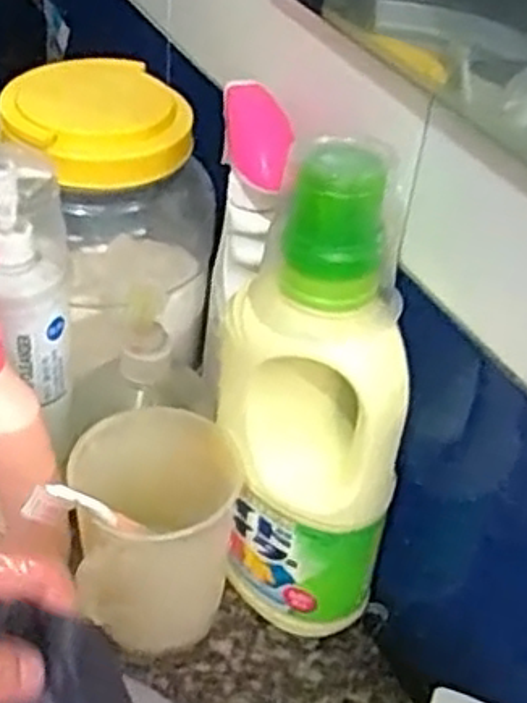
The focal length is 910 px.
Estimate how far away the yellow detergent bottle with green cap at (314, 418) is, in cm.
46.9
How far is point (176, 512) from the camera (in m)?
0.46
